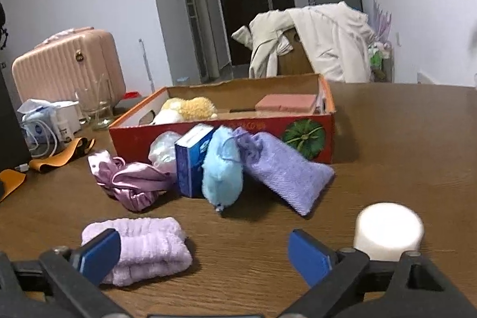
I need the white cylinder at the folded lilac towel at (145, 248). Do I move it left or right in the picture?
Left.
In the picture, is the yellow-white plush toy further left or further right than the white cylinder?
Left.
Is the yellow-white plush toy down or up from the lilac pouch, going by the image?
Up.
